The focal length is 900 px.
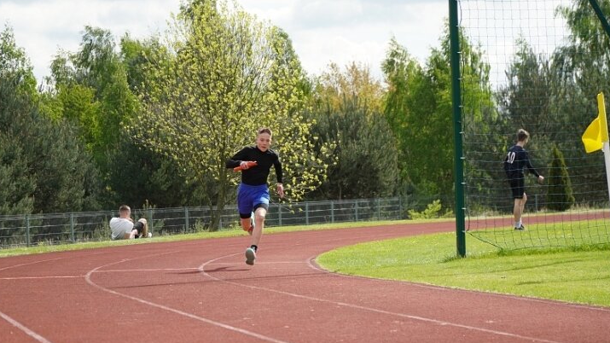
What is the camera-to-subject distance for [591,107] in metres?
38.3

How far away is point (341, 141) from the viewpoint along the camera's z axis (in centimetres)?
5190

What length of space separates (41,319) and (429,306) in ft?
13.4

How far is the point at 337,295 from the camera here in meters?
10.9

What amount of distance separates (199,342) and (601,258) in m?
9.15

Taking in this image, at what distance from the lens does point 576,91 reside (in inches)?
1495

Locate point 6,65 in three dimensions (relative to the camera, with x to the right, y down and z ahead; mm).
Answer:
(-20907, -7437, 63102)

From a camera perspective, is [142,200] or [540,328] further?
[142,200]

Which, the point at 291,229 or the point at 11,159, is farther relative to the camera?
the point at 11,159

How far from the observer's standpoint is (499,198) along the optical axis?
3407cm

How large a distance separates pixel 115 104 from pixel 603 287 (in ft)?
195

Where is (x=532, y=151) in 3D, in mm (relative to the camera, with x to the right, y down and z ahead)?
(11498, -1012, 45406)

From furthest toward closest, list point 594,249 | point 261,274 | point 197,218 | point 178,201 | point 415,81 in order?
1. point 415,81
2. point 178,201
3. point 197,218
4. point 594,249
5. point 261,274

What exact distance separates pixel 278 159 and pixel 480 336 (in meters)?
7.70

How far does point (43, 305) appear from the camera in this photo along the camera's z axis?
10.5m

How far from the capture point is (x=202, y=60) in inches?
1508

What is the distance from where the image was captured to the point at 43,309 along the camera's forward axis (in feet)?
33.1

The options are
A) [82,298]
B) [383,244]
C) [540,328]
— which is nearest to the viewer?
[540,328]

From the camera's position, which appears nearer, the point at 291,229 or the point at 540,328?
the point at 540,328

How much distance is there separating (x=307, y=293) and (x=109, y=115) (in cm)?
5879

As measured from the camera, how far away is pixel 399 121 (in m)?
72.2

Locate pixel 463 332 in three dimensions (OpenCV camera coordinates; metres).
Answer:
(1.42, 1.44, 8.06)

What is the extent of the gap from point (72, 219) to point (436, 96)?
37.3 m
